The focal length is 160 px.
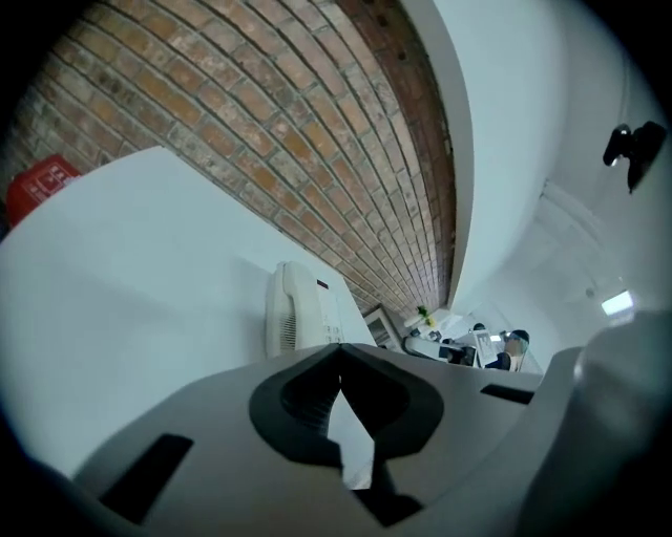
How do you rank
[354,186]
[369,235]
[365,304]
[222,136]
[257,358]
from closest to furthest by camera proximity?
[257,358], [222,136], [354,186], [369,235], [365,304]

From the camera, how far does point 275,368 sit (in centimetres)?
6.8

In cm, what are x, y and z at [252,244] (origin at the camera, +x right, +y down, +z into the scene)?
(-18.4, -4.9, 32.5)

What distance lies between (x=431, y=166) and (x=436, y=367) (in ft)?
2.22

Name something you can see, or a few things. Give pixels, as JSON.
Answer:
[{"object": "telephone", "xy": [298, 309]}]

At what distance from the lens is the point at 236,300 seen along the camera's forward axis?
0.21 metres

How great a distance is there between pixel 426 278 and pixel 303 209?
114.1cm

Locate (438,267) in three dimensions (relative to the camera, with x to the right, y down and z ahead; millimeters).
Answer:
(812, 9, 1142)

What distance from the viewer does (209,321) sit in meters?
0.16

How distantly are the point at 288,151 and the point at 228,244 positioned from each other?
266 millimetres

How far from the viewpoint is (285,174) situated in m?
0.37

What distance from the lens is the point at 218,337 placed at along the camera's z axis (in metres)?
0.15

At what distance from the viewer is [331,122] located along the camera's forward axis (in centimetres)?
31.0

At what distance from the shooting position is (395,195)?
1.758 ft

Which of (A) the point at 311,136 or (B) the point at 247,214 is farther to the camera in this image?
(B) the point at 247,214

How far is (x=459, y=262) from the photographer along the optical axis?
3.285 ft

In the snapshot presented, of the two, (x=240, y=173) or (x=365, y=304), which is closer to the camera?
(x=240, y=173)

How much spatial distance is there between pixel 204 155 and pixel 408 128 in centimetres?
56.2
